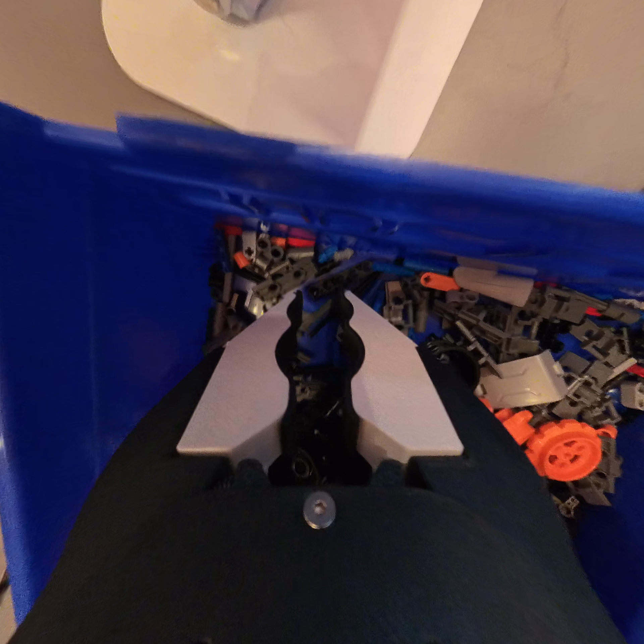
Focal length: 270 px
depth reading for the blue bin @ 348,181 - 57 millimeters
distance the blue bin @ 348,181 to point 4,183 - 78 millimeters
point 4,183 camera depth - 62 millimeters
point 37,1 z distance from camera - 135 millimeters
